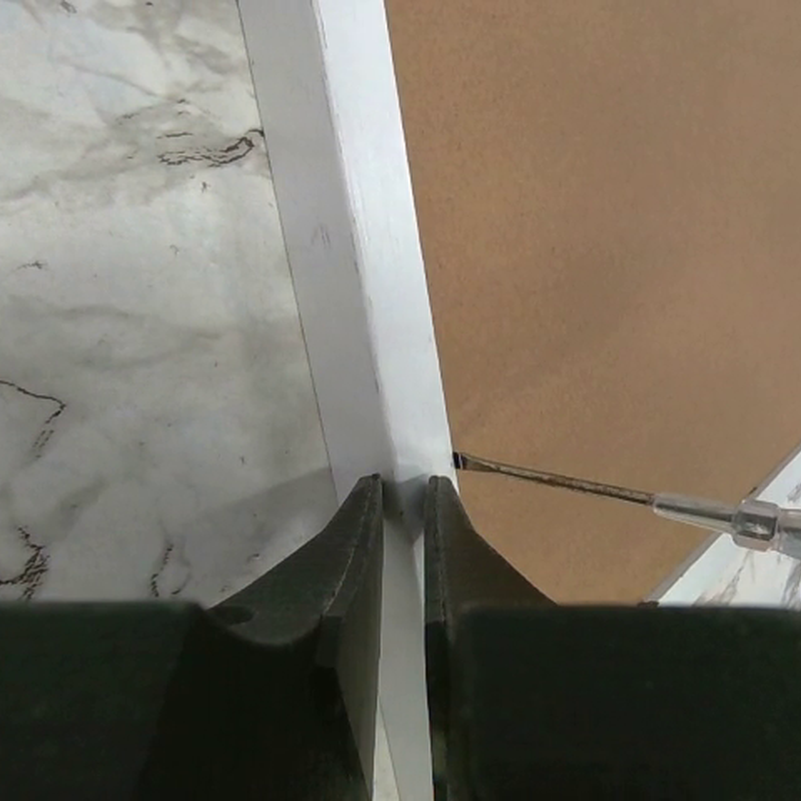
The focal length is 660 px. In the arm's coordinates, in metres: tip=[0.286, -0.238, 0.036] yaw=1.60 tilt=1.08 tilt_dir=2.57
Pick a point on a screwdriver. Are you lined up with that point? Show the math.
Screwdriver: pixel (756, 524)
Spot straight below the gripper: (408, 491)
Gap right in the picture ≈ 0.024 m
Gap up in the picture ≈ -0.002 m
Picture right, in the arm's axes = (cos(yaw), sin(yaw)) = (cos(1.60), sin(1.60)) = (-0.029, 1.000)
Picture up, in the arm's axes = (-sin(yaw), cos(yaw)) = (-1.000, -0.029)
Move = gap right × picture right + gap up × picture up = 0.024 × (-0.029, 1.000) + (-0.002) × (-1.000, -0.029) = (0.001, 0.024) m
New position = tip + move = (0.286, -0.238) + (0.001, 0.024) = (0.287, -0.214) m
Distance to move = √(0.001² + 0.024²) = 0.024 m
Lined up (within 0.02 m)? 0.024 ≥ 0.02, so no
